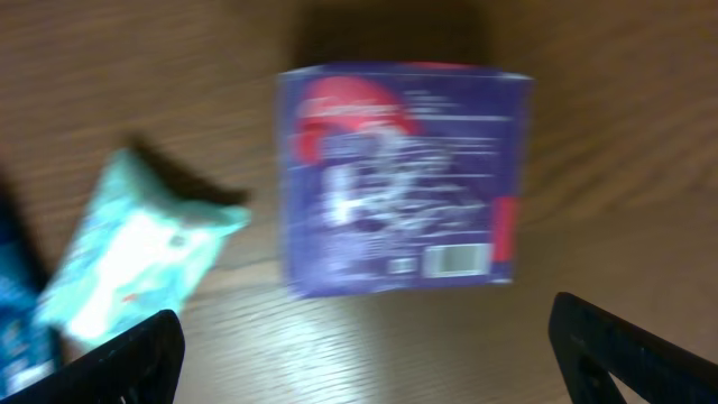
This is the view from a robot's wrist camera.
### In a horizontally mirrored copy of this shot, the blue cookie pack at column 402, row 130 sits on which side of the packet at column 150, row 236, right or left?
Left.

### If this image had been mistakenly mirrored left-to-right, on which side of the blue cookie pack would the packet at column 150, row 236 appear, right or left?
Right.

